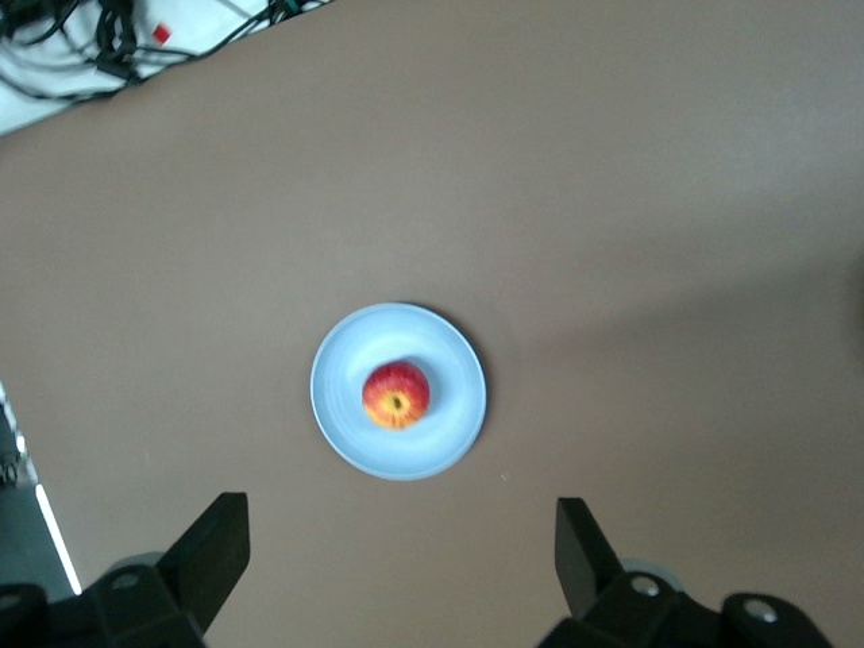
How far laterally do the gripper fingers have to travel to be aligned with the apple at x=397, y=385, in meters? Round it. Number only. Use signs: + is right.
-0.03
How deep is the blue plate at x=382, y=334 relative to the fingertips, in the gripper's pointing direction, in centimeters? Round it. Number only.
44
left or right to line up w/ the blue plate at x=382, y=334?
left
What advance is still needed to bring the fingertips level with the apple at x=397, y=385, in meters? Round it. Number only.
0.38
